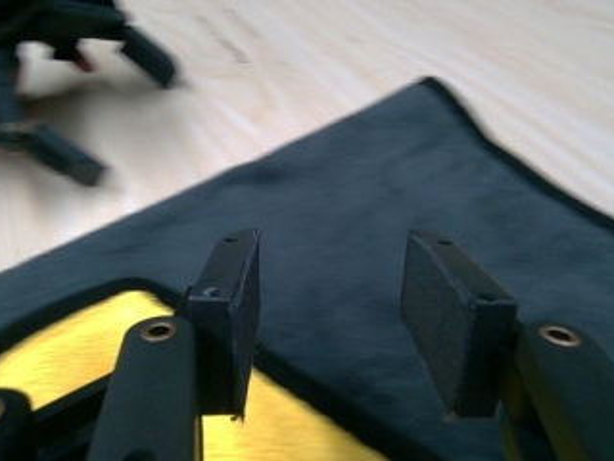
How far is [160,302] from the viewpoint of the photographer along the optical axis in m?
0.17

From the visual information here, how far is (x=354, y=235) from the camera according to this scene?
7.77 inches

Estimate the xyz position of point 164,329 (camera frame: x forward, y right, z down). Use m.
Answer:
(0.070, -0.024, 0.017)

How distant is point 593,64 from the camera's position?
0.28 m

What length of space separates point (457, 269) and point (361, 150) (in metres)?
0.15

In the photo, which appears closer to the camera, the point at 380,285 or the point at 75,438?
the point at 75,438

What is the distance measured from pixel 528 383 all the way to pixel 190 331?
53mm

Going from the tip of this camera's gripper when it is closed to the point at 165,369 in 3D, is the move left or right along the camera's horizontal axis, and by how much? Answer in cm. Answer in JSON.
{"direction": "left", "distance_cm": 2.5}

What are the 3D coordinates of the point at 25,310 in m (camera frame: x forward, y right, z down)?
(0.177, -0.124, 0.035)

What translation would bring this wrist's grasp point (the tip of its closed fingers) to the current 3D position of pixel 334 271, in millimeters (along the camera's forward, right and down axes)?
(73, 8, 10)

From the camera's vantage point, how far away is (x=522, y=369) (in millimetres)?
65

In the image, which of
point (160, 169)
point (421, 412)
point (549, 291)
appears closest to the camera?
point (421, 412)

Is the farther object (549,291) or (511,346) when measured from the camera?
(549,291)

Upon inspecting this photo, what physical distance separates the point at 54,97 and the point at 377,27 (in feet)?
0.81

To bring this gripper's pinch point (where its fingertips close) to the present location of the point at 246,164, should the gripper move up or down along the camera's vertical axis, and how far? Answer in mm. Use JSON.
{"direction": "up", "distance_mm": 44}

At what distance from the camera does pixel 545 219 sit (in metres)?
0.20

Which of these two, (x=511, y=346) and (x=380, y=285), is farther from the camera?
(x=380, y=285)

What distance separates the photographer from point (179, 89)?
291 millimetres

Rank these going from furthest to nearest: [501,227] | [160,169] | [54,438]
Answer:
[160,169], [501,227], [54,438]

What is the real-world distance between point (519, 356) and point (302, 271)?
125 mm

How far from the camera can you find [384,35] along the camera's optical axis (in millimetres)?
315

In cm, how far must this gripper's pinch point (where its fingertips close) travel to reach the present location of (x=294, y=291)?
7.2

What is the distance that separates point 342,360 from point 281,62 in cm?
22.4

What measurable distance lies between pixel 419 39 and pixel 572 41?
0.340ft

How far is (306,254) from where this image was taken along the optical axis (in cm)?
19.2

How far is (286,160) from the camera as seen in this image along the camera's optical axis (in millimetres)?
224

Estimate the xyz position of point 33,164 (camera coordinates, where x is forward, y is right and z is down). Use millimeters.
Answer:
(253, -172, -42)
